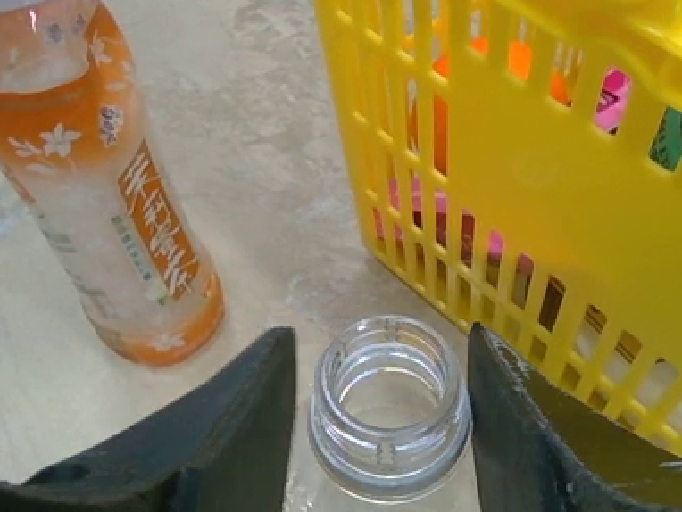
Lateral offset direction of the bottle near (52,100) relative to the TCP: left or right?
Left.
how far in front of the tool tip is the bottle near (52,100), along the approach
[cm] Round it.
9 centimeters.
